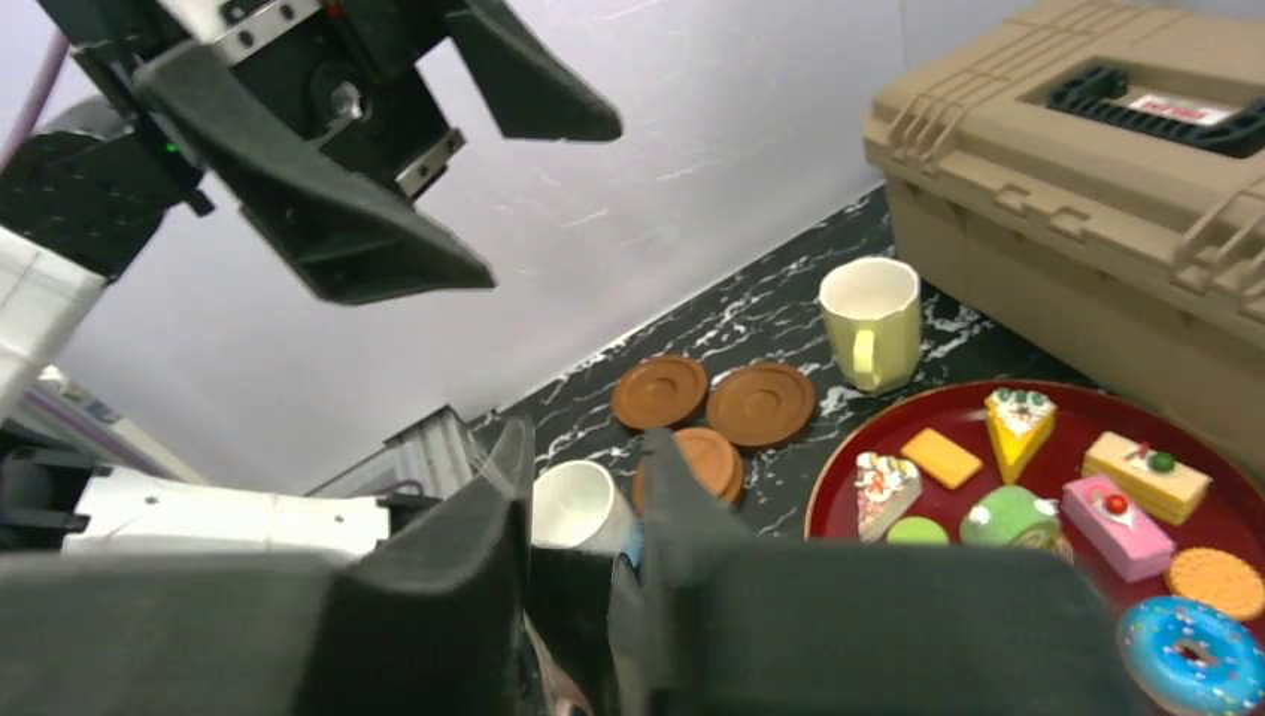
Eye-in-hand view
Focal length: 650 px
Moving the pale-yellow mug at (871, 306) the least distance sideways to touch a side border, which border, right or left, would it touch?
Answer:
right
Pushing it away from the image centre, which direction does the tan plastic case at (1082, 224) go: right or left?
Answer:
right
